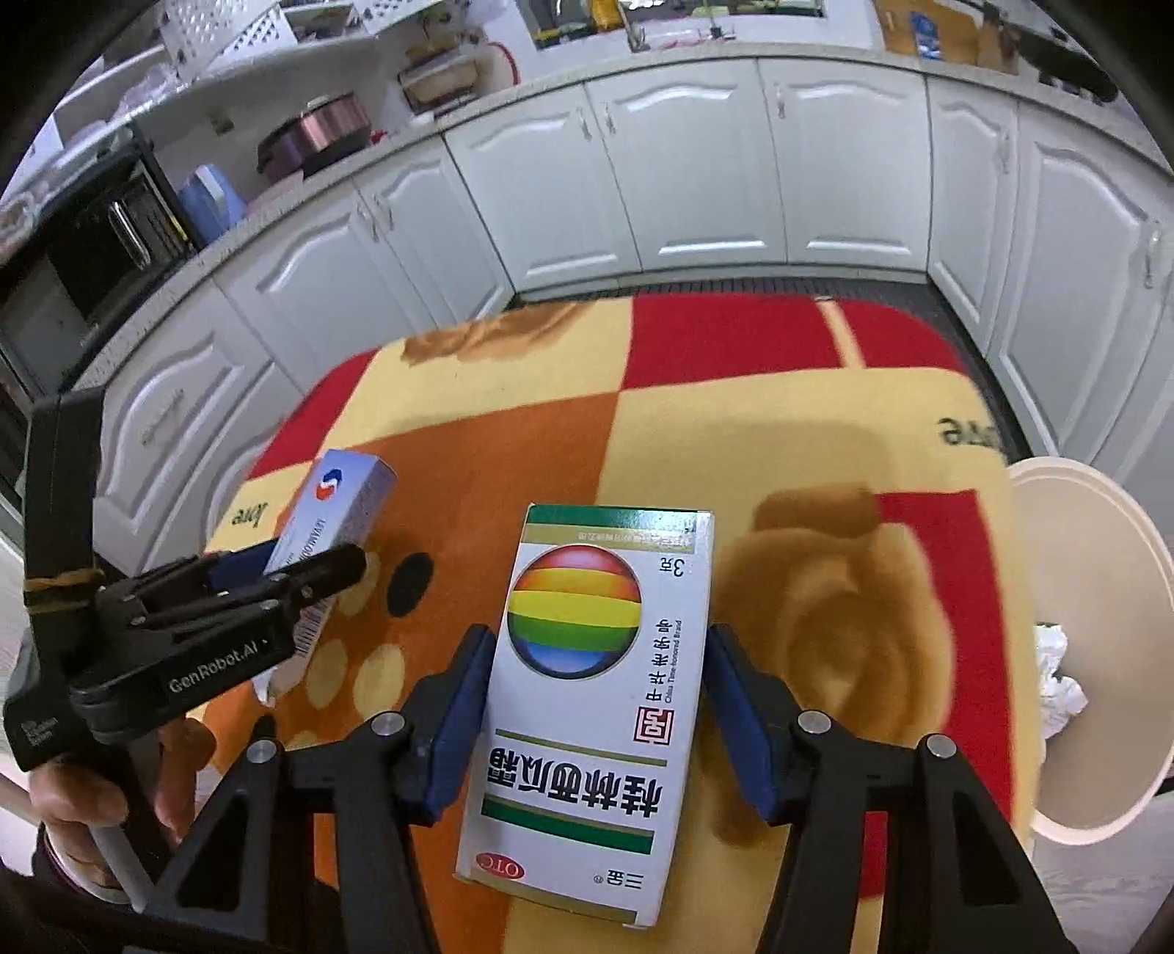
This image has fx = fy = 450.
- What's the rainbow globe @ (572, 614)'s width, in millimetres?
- 32mm
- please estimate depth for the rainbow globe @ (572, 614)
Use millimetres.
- 104mm
